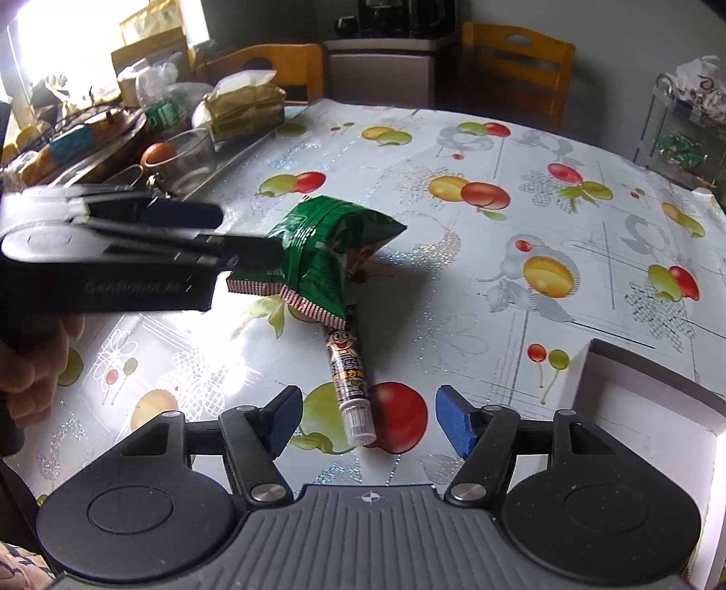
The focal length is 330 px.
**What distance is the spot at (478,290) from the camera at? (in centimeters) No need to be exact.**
It's roughly 29 cm from the lens.

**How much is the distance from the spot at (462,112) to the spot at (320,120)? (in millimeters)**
My estimate is 899 mm.

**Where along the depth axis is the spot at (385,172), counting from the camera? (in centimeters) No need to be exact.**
42 cm from the camera.

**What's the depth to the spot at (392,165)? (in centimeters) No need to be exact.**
It's about 43 cm away.

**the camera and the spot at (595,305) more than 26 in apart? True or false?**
false

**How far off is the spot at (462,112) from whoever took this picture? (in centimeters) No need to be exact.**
Around 117 cm.

